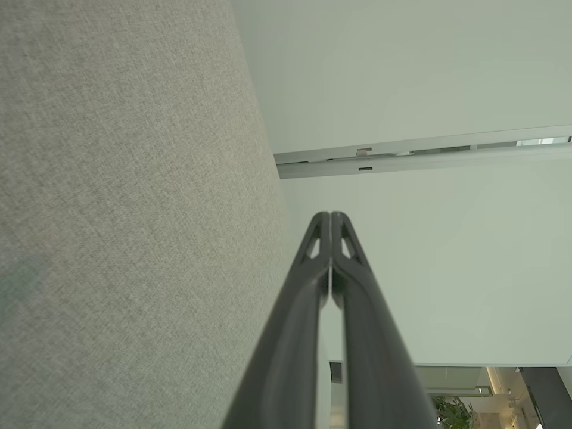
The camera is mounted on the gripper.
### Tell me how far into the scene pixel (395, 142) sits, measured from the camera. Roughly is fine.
Approx. 25 inches

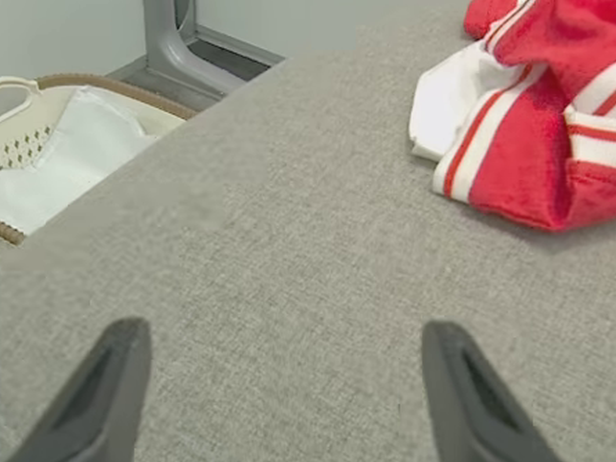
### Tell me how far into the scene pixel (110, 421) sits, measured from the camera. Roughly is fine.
Approx. 3 inches

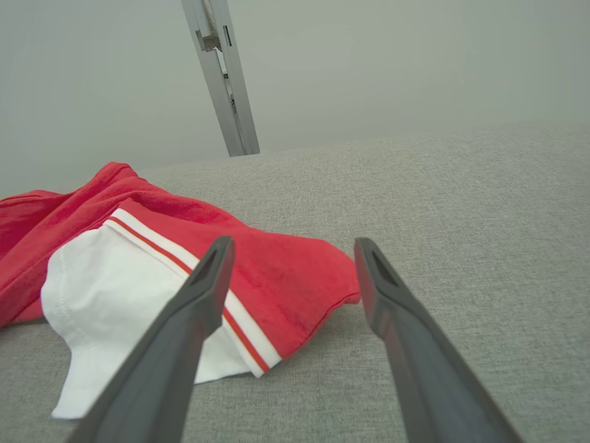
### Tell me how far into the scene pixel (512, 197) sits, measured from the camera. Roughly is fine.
Approx. 10 inches

